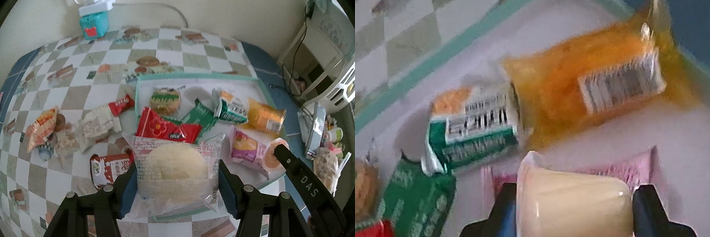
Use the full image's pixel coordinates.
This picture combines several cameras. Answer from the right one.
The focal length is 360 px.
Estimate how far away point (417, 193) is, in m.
0.213
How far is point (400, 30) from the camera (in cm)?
35.6
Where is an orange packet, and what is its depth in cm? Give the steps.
Position in the image: (597, 79)
Endpoints: (517, 97), (677, 48)
Apparent span = sqrt((677 - 517)^2 + (97 - 48)^2) = 167 px
Real span: about 10.4 cm
Depth = focal length * real span / apparent span = 360 * 10.4 / 167 = 22.4 cm
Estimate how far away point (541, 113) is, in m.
0.219
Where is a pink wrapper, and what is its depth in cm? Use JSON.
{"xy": [626, 169], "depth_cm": 19.1}
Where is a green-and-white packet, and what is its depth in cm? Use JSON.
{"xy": [474, 131], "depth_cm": 21.9}
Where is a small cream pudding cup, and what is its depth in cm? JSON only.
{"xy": [573, 216], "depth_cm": 11.3}
